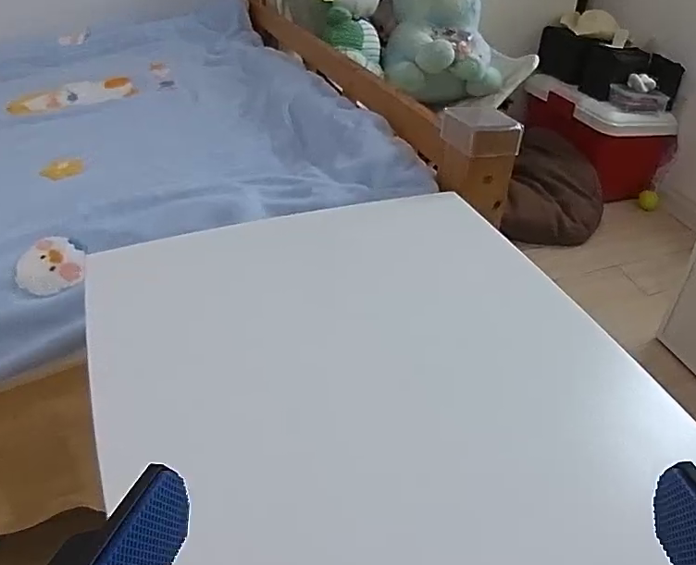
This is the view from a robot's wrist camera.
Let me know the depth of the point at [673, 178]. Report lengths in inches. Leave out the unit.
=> 63
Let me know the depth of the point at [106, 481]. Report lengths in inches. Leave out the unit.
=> 11
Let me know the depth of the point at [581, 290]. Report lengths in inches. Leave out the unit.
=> 50
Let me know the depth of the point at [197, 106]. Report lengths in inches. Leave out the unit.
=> 37
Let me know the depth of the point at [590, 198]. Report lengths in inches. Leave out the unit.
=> 57
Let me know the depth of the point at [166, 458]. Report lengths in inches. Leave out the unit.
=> 11
